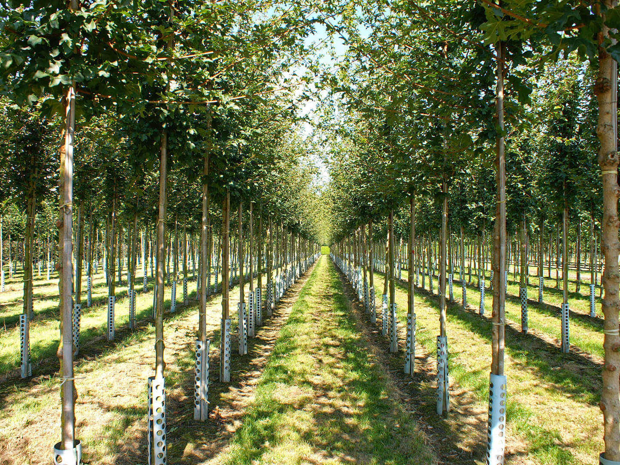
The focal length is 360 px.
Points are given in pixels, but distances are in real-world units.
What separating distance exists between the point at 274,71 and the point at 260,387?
5600 millimetres

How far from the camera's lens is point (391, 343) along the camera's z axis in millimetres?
8832

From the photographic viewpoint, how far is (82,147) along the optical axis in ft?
30.1

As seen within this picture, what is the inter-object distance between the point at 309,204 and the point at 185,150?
76.4 feet

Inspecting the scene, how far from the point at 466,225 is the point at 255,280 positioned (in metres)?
15.4

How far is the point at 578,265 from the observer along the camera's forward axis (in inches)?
738

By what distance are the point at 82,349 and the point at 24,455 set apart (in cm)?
502

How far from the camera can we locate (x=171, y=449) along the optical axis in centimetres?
457

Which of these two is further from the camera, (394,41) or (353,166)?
(353,166)

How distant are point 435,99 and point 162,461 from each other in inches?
209

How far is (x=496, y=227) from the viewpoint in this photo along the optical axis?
12.7 ft

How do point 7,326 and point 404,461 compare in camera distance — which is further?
point 7,326

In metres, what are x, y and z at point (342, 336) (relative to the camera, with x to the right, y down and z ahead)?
(0.92, 2.90, 9.92)

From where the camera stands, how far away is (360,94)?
5.12m

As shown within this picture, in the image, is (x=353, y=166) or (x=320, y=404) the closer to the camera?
(x=320, y=404)

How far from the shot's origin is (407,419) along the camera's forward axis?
5.33 meters

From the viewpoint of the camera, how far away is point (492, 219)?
15468 millimetres

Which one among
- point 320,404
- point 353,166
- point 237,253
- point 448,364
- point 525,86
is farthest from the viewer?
point 237,253

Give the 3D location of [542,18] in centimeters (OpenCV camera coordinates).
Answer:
(150, -138, 231)

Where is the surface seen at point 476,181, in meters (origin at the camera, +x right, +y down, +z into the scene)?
(4.99, -1.53, 10.70)

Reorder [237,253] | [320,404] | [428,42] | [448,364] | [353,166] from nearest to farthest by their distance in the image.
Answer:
[428,42] → [320,404] → [448,364] → [353,166] → [237,253]

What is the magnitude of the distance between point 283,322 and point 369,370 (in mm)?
5473

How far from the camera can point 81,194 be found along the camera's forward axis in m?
10.5
